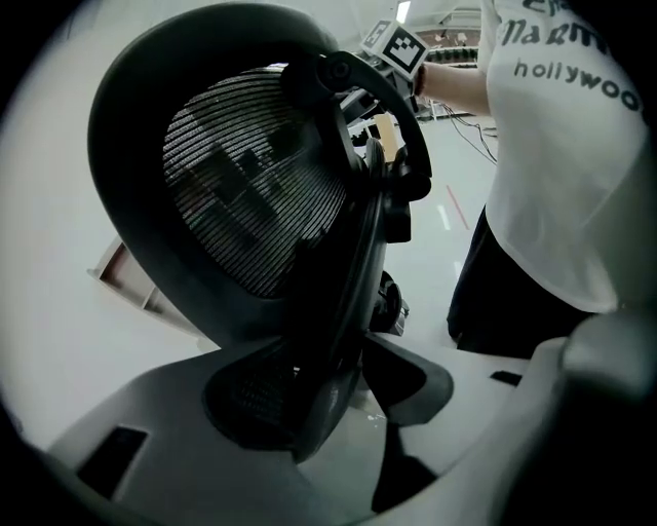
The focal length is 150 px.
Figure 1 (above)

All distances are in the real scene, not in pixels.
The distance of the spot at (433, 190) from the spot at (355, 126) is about 5ft.
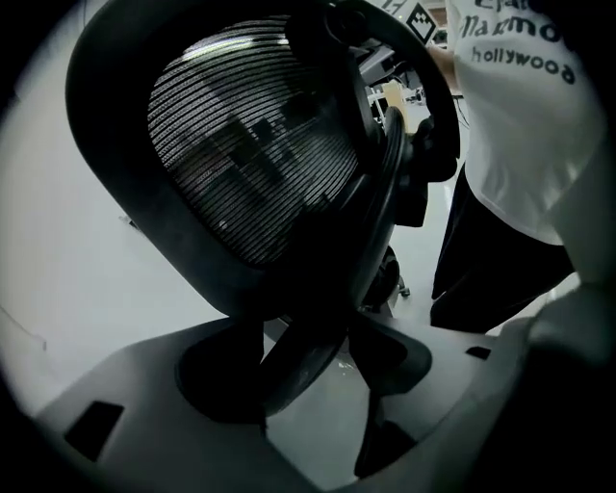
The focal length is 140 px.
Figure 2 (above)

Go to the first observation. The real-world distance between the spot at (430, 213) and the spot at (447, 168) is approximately 3ft.
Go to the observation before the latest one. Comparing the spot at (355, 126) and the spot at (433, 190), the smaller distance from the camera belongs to the spot at (433, 190).
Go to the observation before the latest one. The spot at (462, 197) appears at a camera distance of 4ft.
